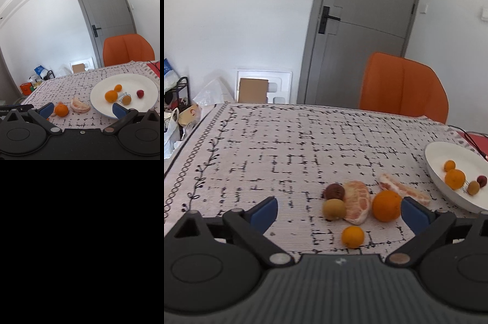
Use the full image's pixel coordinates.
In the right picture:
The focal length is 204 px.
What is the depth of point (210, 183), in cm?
23.0
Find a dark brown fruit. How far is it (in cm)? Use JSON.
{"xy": [335, 191], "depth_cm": 25.1}
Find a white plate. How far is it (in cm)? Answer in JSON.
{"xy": [477, 157], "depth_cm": 38.9}
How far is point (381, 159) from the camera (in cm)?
36.0
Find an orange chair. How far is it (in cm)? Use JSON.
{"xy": [402, 86], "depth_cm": 84.9}
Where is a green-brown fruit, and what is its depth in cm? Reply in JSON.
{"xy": [334, 209], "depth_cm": 22.8}
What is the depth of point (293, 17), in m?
1.313
